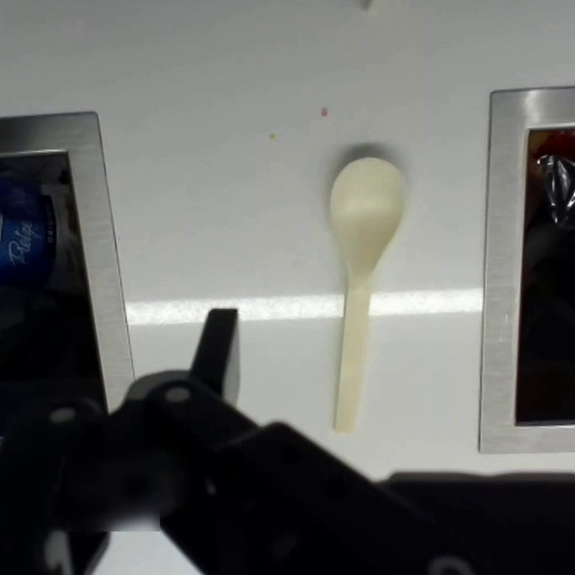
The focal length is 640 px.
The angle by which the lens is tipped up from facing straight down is 18°.
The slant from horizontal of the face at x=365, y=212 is 9°.
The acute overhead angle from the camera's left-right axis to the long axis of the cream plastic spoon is 89°.
